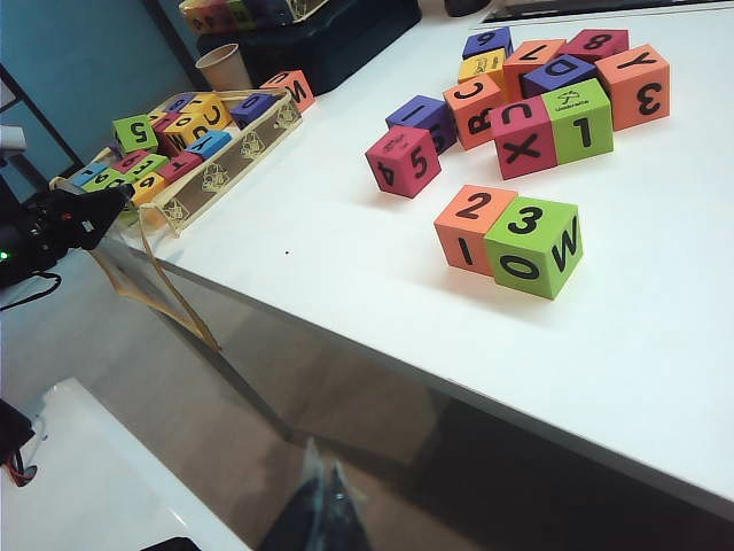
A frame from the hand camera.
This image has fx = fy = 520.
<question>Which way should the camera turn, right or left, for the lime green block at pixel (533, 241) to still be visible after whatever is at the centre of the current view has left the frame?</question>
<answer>right</answer>
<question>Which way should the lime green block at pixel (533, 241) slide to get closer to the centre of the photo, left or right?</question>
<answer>left</answer>
